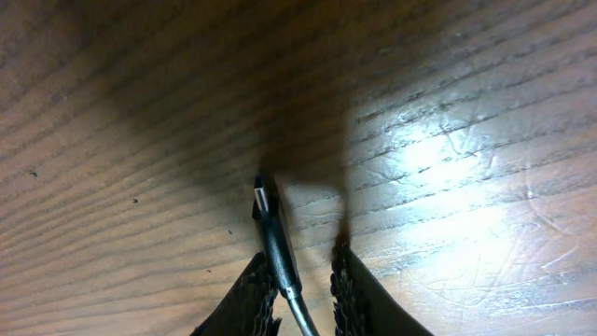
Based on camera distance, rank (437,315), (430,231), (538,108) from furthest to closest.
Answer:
(437,315), (430,231), (538,108)

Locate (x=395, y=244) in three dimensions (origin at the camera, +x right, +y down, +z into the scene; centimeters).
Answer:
(2.9, 2.2, 8.6)

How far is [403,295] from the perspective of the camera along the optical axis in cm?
10.4

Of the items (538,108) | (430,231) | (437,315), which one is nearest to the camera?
(538,108)

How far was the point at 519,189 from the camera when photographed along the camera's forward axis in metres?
0.070

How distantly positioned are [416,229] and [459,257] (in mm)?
19

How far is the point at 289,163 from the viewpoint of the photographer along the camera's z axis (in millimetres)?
71

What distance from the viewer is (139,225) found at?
0.298 ft

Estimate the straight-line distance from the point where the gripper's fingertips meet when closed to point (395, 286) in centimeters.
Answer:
3.4

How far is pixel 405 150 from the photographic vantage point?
0.066 metres

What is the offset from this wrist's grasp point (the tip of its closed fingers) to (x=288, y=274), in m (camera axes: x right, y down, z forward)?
(-0.002, -0.006, -0.015)

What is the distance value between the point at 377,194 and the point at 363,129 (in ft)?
0.064

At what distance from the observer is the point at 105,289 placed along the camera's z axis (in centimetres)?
12.0

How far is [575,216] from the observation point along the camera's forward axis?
0.074m

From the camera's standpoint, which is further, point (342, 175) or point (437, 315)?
point (437, 315)

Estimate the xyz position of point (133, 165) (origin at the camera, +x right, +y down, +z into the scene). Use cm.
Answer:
(-4.0, 0.0, 7.5)

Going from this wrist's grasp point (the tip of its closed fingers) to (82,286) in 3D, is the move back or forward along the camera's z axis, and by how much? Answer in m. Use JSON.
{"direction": "forward", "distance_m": 0.026}

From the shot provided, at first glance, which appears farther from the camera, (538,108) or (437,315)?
(437,315)

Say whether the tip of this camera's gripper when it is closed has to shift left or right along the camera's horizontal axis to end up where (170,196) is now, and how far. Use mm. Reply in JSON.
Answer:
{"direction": "left", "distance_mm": 34}

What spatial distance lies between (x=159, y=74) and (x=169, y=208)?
4.0 centimetres

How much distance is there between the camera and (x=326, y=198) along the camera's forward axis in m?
0.077

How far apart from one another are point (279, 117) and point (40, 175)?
0.225 ft

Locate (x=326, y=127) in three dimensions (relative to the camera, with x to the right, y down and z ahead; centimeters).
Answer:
(0.7, -0.8, 6.4)

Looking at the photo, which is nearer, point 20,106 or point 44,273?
point 20,106

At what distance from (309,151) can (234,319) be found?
3.9cm

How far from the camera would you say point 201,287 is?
0.368ft

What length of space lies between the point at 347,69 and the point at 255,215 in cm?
4.2
